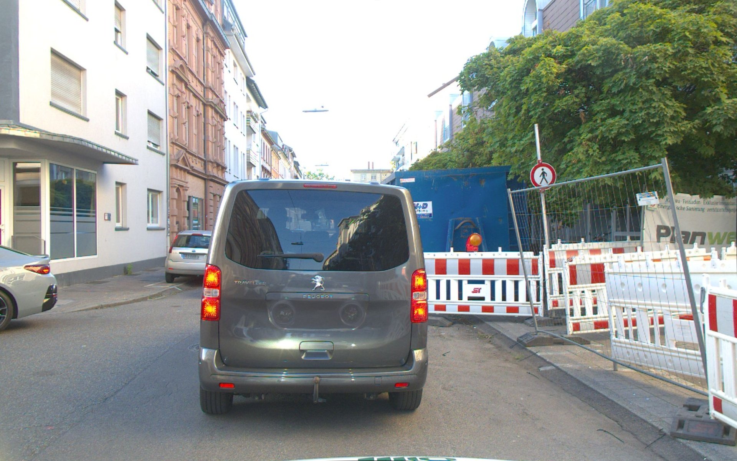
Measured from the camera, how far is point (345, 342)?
4662mm

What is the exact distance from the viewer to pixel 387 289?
15.6 ft

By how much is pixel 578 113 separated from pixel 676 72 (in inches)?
98.0

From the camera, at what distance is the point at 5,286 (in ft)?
29.5

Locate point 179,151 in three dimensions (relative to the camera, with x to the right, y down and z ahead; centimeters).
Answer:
(-852, -312, 2699)

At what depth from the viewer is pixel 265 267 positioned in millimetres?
4591

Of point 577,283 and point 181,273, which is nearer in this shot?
point 577,283

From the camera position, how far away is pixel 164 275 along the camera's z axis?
20.4 m

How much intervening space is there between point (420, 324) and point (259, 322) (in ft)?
4.02

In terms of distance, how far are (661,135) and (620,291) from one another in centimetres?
328

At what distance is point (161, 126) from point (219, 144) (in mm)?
10229

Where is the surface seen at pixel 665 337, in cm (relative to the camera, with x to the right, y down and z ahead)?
(275, 100, 586)

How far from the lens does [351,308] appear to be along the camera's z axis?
185 inches

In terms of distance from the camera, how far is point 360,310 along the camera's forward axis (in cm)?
474

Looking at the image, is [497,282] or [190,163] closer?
[497,282]

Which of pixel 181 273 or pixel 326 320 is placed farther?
pixel 181 273

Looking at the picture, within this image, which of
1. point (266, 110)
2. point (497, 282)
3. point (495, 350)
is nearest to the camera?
point (495, 350)

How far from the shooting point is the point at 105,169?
1873 centimetres

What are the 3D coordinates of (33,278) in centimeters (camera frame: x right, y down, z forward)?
(-512, 74, 931)

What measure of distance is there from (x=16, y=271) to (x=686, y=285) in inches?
349

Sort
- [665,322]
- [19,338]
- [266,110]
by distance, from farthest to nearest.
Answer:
[266,110]
[19,338]
[665,322]

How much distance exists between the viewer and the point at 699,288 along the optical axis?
475 cm

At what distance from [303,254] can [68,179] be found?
1667cm
